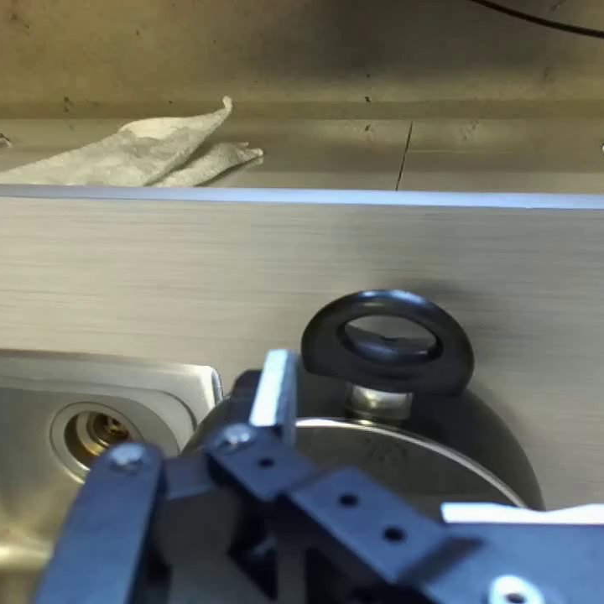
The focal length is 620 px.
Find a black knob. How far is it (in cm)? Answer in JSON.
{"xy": [387, 363], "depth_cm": 28.5}
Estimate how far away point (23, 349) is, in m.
0.44
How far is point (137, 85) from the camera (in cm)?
117.8
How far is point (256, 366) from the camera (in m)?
0.42
